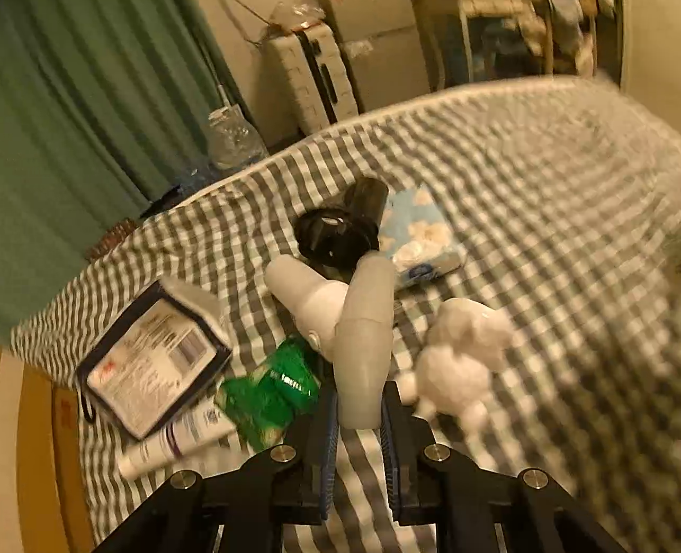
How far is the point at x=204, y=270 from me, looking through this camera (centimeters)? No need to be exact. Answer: It's about 29 centimeters away.
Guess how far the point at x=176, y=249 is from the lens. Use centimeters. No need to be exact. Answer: 31 centimeters.
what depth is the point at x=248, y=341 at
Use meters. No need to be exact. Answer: Around 0.23 meters.
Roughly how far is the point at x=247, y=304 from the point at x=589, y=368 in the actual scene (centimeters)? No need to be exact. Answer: Roughly 24 centimeters in a straight line.
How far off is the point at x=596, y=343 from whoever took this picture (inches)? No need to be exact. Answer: The depth is 6 inches.
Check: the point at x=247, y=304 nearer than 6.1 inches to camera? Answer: no
